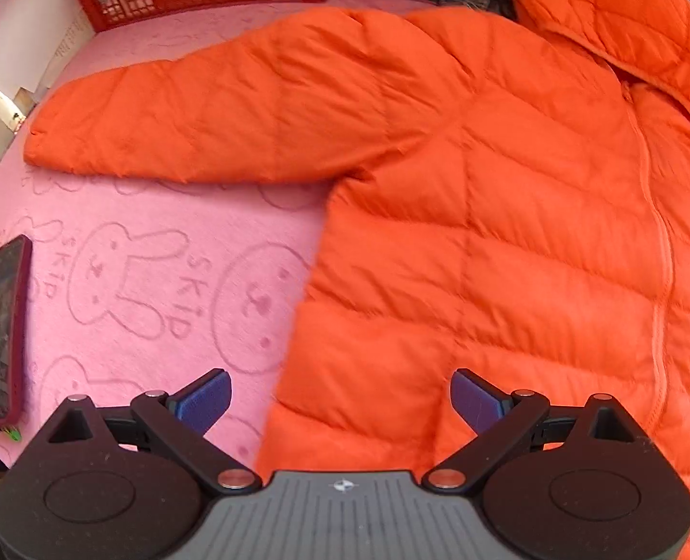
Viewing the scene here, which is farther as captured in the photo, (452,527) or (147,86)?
(147,86)

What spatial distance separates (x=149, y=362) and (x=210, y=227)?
9.5cm

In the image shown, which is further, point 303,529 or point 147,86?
point 147,86

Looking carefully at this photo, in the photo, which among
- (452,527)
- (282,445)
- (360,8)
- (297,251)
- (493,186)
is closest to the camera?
(452,527)

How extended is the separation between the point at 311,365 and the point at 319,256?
0.178ft

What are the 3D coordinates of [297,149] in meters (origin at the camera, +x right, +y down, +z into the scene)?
(-0.028, -0.077, 0.200)

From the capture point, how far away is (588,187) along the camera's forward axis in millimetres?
183

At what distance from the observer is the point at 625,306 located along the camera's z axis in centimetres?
16.4

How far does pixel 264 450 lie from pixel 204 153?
181 millimetres

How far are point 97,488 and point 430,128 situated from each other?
0.218 meters

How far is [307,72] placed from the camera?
0.653 ft

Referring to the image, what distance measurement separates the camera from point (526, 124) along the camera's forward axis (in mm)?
195

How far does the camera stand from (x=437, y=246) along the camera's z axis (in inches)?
6.98

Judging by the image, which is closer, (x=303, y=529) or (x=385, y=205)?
(x=303, y=529)

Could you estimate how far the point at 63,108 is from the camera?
0.243m

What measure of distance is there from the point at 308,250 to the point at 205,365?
9.2 cm

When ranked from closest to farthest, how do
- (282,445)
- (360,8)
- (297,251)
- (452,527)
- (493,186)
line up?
(452,527)
(282,445)
(493,186)
(297,251)
(360,8)

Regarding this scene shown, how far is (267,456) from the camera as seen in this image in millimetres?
147

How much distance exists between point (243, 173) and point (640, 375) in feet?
0.889

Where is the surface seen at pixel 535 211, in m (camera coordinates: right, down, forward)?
(0.107, -0.039, 0.179)

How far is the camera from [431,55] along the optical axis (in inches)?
7.57

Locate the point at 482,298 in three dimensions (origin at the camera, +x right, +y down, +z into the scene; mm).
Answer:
(68, 9, 169)

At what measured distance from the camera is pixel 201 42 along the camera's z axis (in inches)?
11.75
